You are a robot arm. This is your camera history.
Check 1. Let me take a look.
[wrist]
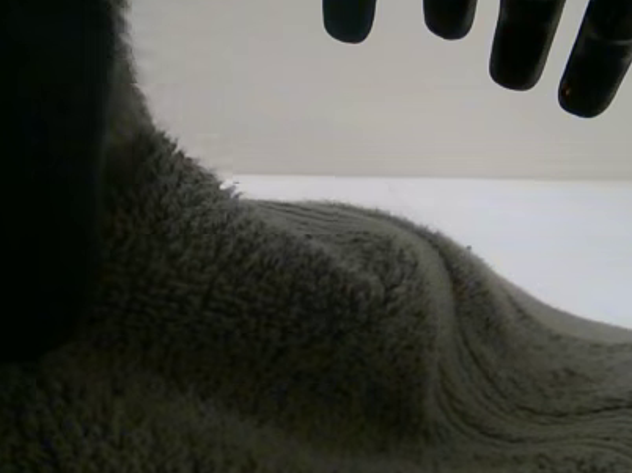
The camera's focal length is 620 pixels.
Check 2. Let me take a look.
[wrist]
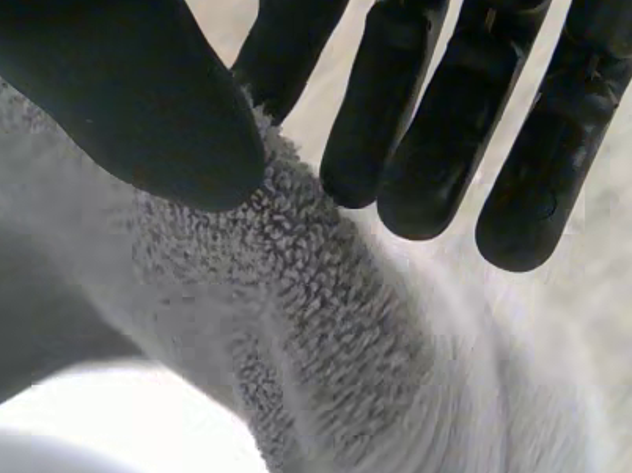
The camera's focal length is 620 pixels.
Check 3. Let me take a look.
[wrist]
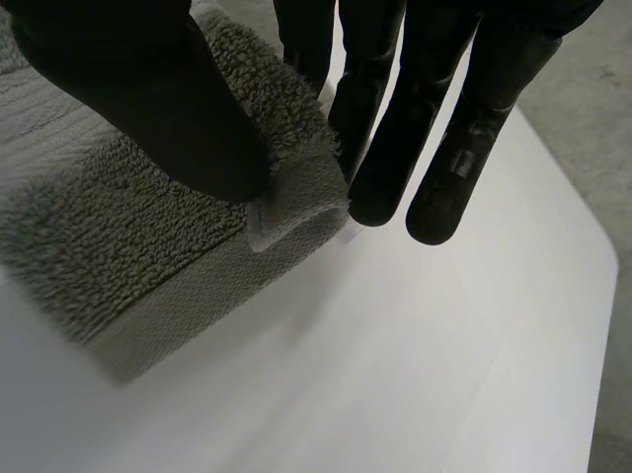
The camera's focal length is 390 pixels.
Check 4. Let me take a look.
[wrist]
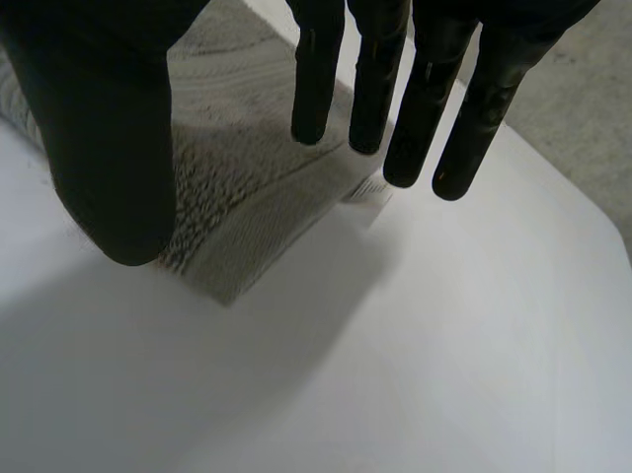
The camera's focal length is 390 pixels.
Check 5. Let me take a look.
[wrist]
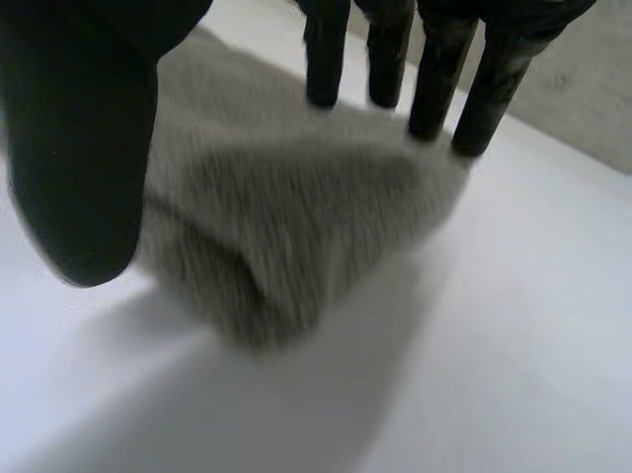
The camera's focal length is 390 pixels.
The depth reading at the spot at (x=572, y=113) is 56.9 centimetres.
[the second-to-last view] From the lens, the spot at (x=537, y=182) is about 46.8 centimetres away.
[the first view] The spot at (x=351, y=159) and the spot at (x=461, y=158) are 11.8 centimetres apart.
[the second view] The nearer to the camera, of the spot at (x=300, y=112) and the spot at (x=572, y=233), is the spot at (x=572, y=233).
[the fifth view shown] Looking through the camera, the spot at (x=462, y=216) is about 38.1 centimetres away.
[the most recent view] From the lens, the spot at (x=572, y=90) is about 56.0 centimetres away.
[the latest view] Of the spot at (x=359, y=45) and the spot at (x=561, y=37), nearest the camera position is the spot at (x=561, y=37).
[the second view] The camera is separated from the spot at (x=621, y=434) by 55.1 centimetres.
